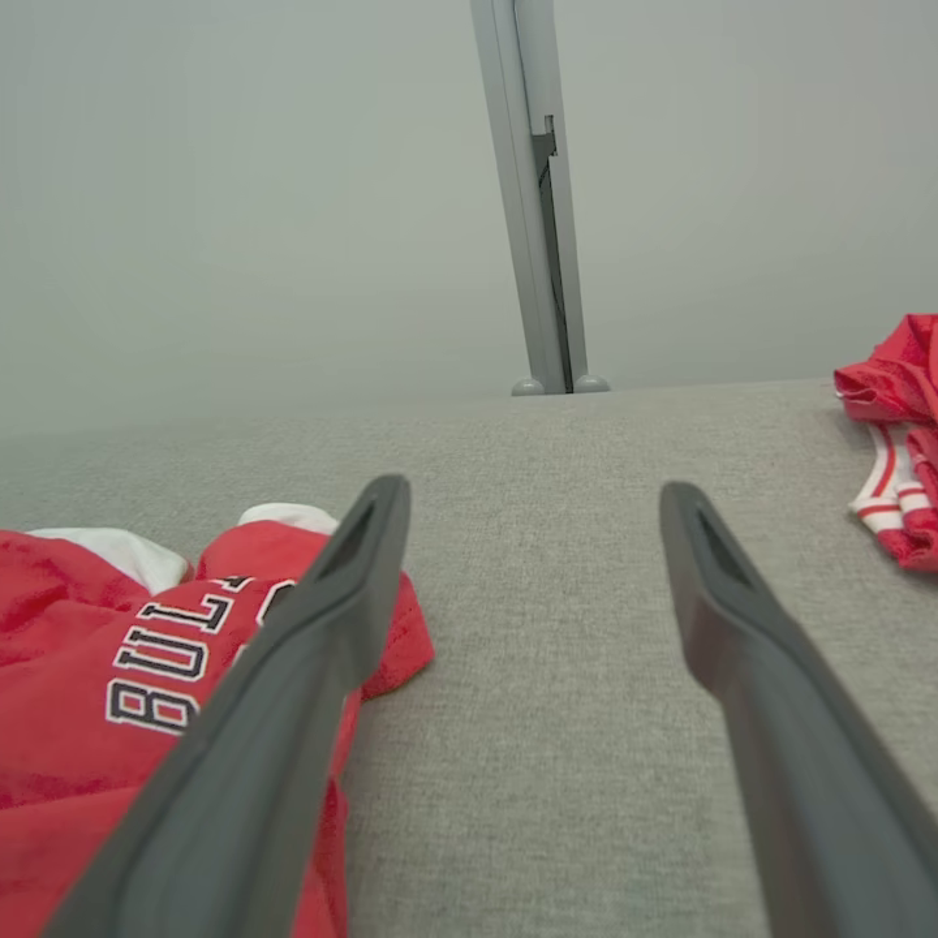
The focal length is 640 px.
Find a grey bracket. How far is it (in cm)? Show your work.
Position in the image: (524, 76)
Endpoints: (503, 200), (571, 190)
Apparent span = √((571 − 503)² + (200 − 190)²) = 69 px
Actual span ≈ 6.8 cm
Depth = focal length × actual span ÷ apparent span = 640 × 6.8 ÷ 69 = 63.1 cm
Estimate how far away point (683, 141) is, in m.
0.582
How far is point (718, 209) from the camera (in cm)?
61.0
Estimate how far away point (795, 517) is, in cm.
26.9
